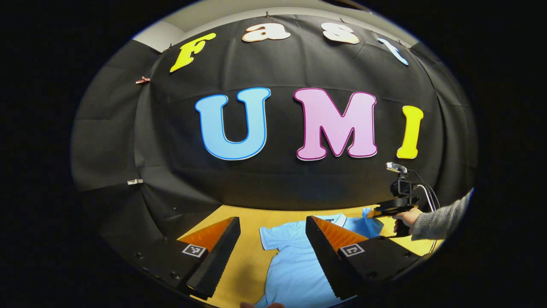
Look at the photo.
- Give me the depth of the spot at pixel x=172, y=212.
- 57.7 cm
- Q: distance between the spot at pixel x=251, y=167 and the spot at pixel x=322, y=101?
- 40.6 cm
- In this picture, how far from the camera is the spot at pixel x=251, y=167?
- 55.7 cm
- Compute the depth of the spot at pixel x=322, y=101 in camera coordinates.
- 44.7 cm
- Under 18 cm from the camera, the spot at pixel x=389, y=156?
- no
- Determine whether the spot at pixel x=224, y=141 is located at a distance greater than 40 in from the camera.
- no
